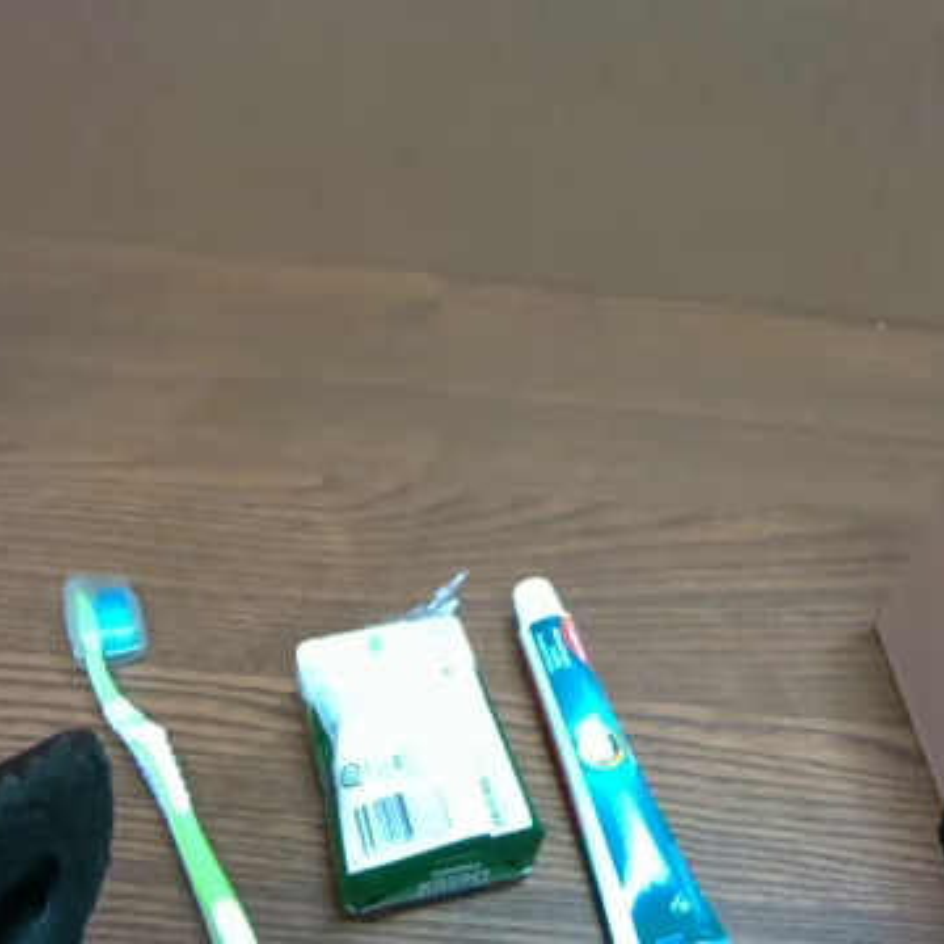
Q1. Which side of the green packet at x=436, y=829 is the inner side, facing the green toothbrush at x=103, y=614, in the image, right or left?
[A] right
[B] left
A1. B

Q2. Looking at this photo, which side of the toothpaste tube at x=612, y=785 holds the green toothbrush at x=103, y=614, right or left?
[A] left
[B] right
A2. A

Q3. If this photo were mirrored left-to-right, would the green packet at x=436, y=829 appear on the right or left of the toothpaste tube at x=612, y=785?
[A] left
[B] right
A3. B

